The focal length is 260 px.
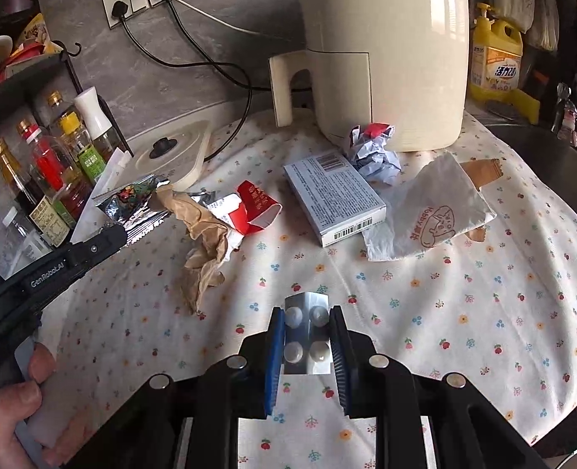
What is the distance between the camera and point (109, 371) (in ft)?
0.583

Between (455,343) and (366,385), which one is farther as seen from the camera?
(455,343)

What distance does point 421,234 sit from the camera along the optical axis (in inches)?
7.65

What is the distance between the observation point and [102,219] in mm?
348

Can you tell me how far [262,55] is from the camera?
0.395 meters

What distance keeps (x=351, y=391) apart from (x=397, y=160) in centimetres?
25.2

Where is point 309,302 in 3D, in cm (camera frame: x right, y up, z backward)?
(0.9, -3.0, -11.2)

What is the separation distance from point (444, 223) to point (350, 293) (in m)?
0.096

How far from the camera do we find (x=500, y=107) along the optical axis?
366 mm

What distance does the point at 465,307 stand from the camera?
158mm

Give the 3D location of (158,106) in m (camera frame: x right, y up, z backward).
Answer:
(-0.266, 0.263, -0.431)

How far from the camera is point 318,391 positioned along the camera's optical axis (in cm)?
14.7

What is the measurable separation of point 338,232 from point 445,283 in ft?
0.326

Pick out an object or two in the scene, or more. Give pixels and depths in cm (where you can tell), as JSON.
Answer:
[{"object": "blue-grey box", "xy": [334, 197], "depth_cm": 22.9}, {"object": "crumpled paper wad", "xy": [372, 153], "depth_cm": 23.3}, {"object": "sink", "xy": [565, 182]}, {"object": "yellow detergent bottle", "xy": [496, 60]}, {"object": "white paper bag", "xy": [427, 216], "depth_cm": 19.7}, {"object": "silver pill blister pack", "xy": [307, 333], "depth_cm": 10.3}]

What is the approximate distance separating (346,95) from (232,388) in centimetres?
28.7

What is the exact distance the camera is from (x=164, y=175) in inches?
13.11

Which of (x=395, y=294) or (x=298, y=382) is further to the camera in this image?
(x=395, y=294)

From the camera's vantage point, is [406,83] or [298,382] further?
[406,83]
